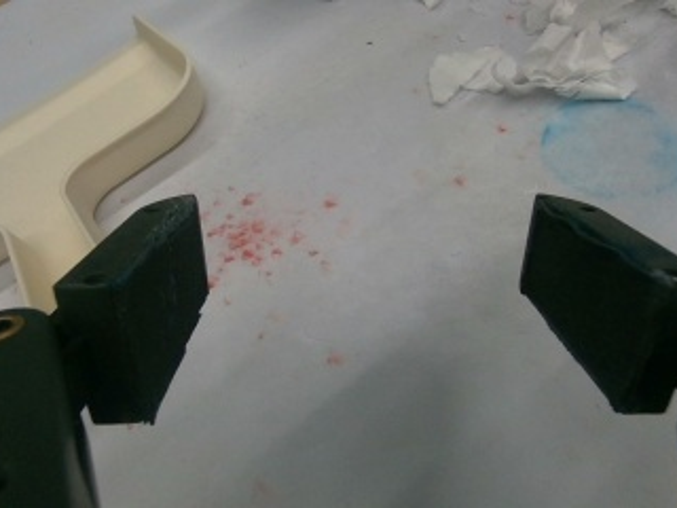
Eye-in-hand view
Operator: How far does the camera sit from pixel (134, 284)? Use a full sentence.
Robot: Pixel (134, 284) is at a depth of 0.075 m.
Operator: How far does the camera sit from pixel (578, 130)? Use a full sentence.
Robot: Pixel (578, 130) is at a depth of 0.161 m.
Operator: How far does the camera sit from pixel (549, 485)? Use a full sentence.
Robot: Pixel (549, 485) is at a depth of 0.105 m.
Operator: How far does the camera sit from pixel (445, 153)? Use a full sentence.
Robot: Pixel (445, 153) is at a depth of 0.167 m.
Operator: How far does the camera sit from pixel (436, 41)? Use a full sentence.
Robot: Pixel (436, 41) is at a depth of 0.206 m.
